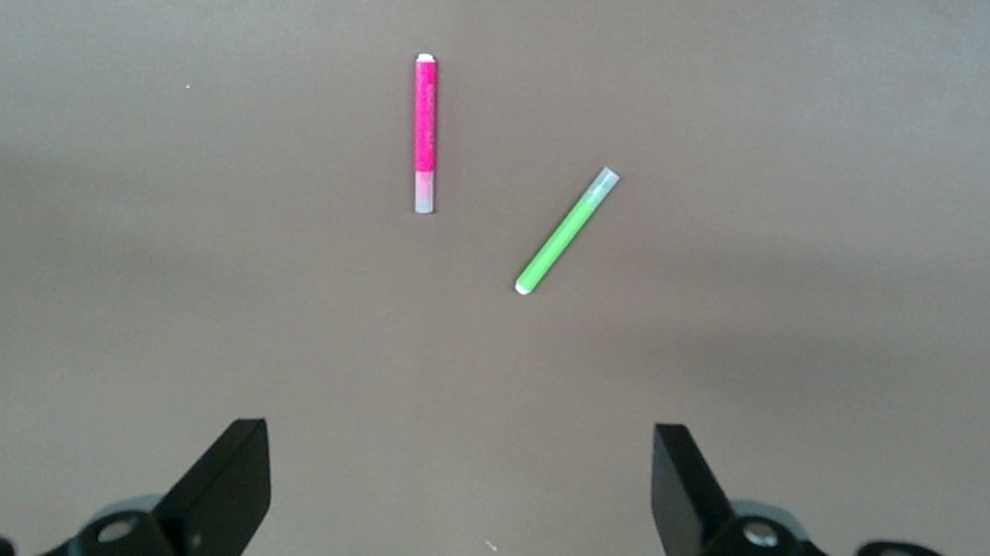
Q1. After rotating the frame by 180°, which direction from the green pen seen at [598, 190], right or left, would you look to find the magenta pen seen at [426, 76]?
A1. Right

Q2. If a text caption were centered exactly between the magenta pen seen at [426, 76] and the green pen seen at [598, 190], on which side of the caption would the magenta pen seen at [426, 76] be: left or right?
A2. Left

